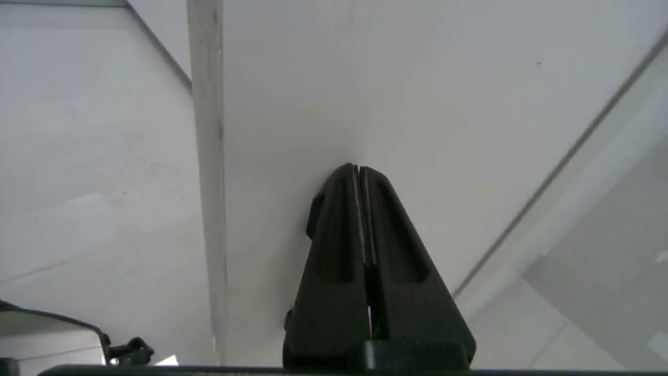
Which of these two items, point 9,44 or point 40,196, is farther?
point 9,44

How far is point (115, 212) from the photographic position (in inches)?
36.32

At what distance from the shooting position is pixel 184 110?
4.370 feet

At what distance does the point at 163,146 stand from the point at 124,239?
0.400 metres

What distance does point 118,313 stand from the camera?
72.9 cm

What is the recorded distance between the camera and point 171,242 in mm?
885

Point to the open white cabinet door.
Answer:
[438, 72]

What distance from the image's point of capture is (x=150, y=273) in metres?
0.812

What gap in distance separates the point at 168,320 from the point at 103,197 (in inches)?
17.24

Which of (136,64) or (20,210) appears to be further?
(136,64)

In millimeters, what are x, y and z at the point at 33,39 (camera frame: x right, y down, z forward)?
(-1275, -642, 1428)

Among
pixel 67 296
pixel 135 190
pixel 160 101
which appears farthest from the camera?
pixel 160 101

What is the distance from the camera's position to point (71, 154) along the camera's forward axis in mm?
1039

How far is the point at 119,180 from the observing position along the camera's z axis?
1007 mm

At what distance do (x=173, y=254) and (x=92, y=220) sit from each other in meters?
0.242

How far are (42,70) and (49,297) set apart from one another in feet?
3.490

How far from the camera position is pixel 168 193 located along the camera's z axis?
1.005m

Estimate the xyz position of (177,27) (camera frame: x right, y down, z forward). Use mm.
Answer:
(-608, -633, 1313)
